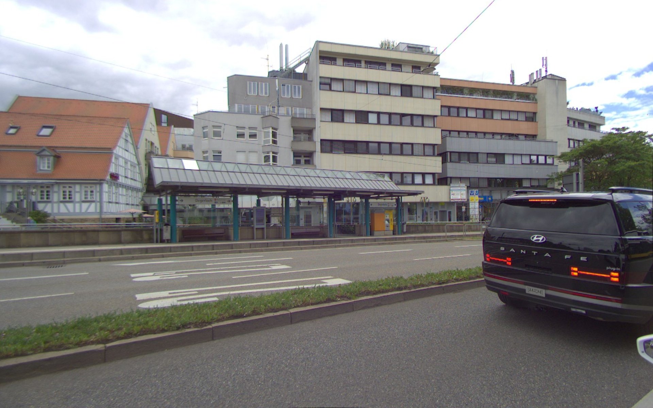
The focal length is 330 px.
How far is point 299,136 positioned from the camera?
155ft

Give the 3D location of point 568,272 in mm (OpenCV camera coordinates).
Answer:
(2588, 691, 3624)

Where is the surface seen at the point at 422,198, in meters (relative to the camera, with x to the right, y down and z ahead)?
(12.17, -0.96, 43.33)

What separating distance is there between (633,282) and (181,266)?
33.8ft

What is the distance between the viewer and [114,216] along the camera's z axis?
106ft

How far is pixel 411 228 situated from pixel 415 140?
1910cm

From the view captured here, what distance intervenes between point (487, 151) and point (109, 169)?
51.6 m

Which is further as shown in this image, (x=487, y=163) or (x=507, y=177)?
(x=507, y=177)

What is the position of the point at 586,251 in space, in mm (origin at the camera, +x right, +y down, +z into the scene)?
(2657, 451, 3461)

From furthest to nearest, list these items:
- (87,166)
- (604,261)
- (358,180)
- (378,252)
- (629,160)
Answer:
(629,160) → (87,166) → (358,180) → (378,252) → (604,261)

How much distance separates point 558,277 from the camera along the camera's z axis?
3741 millimetres

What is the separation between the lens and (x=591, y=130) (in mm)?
66492

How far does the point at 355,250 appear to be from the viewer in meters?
14.9

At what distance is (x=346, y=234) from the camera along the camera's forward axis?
27.2m

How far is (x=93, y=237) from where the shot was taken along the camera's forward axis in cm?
1671

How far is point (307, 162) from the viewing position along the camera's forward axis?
153ft

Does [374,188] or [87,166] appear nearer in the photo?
[374,188]

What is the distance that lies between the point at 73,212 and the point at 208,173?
1743cm

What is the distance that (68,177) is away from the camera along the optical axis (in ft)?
95.4

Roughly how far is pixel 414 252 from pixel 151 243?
1349 cm

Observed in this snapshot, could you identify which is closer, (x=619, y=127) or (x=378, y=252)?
(x=378, y=252)

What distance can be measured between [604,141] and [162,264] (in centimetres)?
5060

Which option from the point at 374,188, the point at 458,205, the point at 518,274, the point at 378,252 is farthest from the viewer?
the point at 458,205
